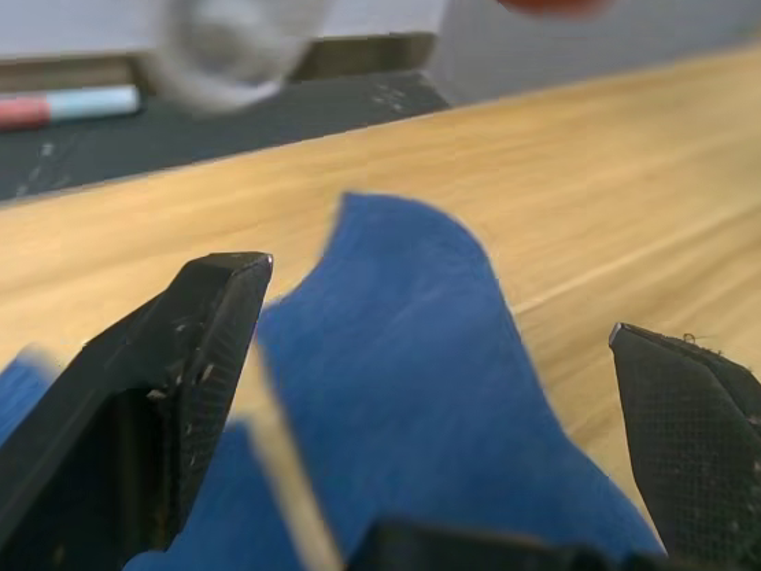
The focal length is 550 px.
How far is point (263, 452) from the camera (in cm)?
14.7
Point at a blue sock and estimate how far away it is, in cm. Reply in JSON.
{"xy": [421, 419], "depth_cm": 15.1}
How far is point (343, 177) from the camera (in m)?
0.210
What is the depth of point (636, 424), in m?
0.095
